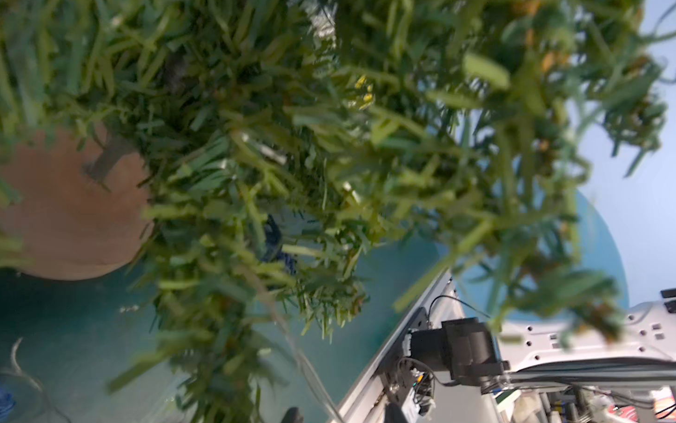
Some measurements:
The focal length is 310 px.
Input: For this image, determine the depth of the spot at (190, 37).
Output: 4.0 inches.
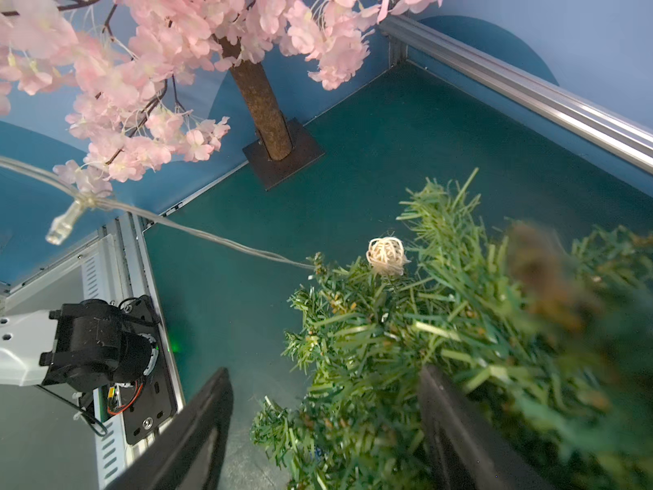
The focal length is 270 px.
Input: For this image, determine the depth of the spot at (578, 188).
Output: 17.6 inches.
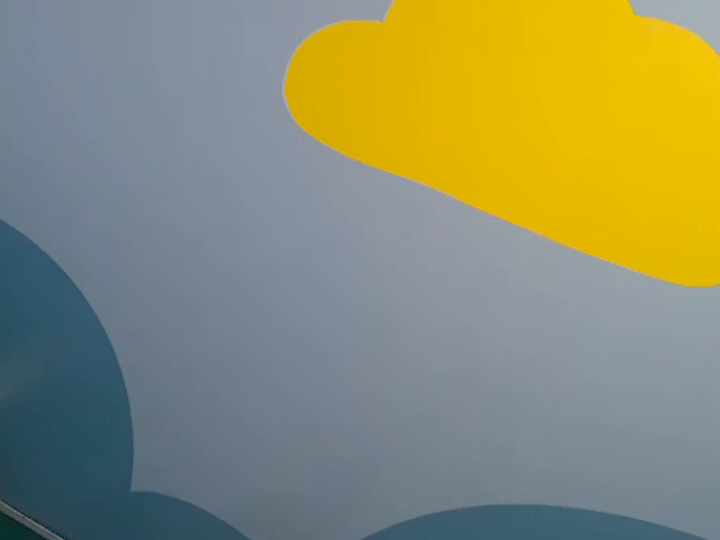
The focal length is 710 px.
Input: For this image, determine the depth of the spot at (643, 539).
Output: 23.7 inches.
